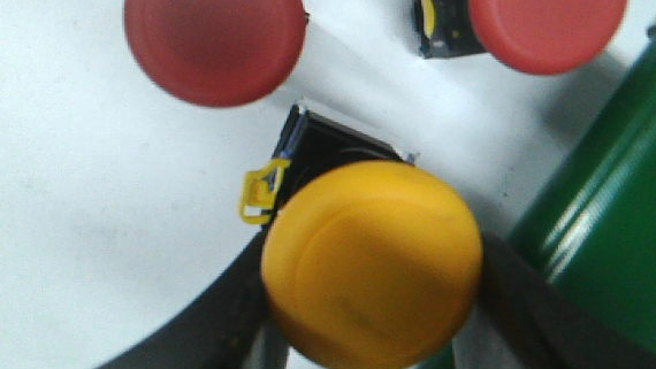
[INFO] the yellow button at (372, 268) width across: 3.7 cm
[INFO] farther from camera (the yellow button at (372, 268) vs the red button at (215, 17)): the red button
